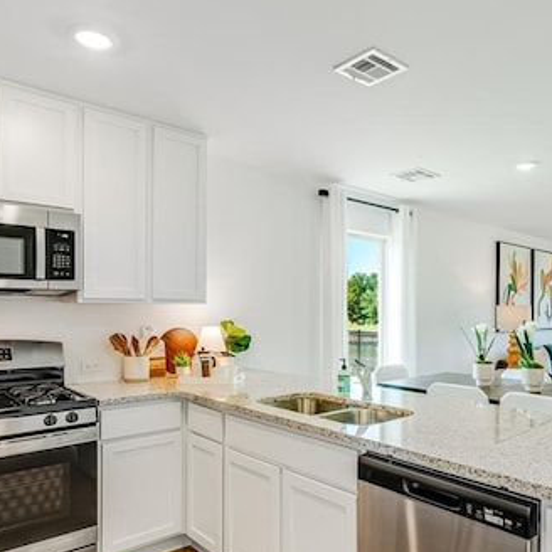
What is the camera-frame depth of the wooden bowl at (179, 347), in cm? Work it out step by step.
Edge pixels: (174, 327), (174, 372)
True span across the line of sight ≈ 29.7 cm
Span in pixels = 372 − 327 = 45 px
Focal length ≈ 490 px
Depth = focal length × true span ÷ span in pixels = 490 × 29.7 ÷ 45 = 323.4 cm
